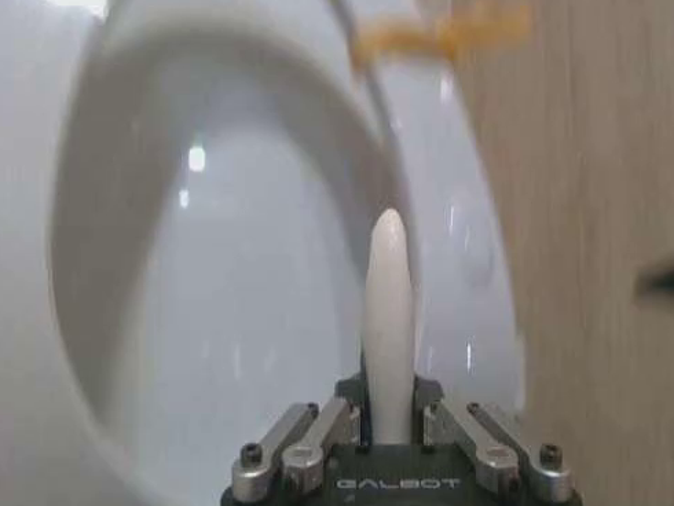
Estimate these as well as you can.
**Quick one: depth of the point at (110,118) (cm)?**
30.4 centimetres

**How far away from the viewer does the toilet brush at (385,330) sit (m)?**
0.164 metres

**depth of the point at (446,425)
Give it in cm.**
14.6 centimetres

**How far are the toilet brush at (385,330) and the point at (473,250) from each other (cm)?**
14.1 centimetres

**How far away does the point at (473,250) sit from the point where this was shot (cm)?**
28.4 centimetres

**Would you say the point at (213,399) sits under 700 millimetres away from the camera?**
yep

